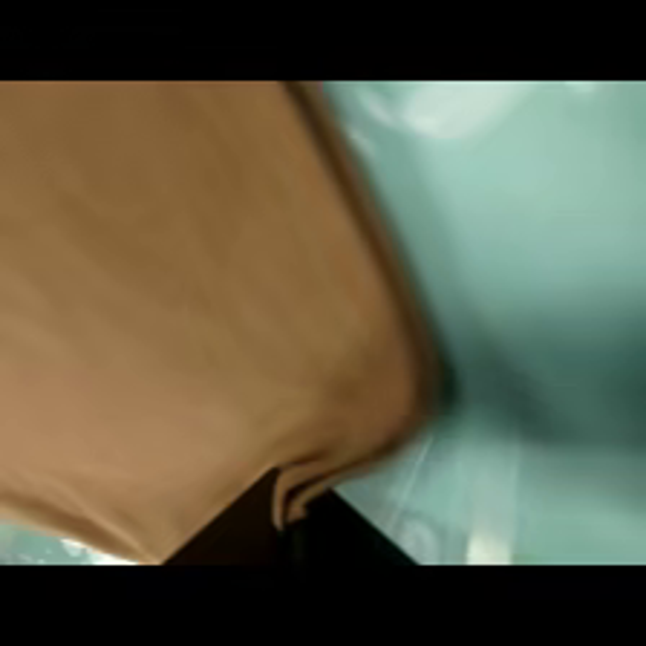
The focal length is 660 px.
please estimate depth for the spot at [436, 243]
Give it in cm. Approximately 13.1 centimetres
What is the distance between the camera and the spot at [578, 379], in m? Approximately 0.133 metres
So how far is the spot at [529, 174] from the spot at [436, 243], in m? Approximately 0.023 metres
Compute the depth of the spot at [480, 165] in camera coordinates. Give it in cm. Approximately 11.6 centimetres
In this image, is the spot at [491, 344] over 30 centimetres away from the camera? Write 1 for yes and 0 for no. 0
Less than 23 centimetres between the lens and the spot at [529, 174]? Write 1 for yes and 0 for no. 1
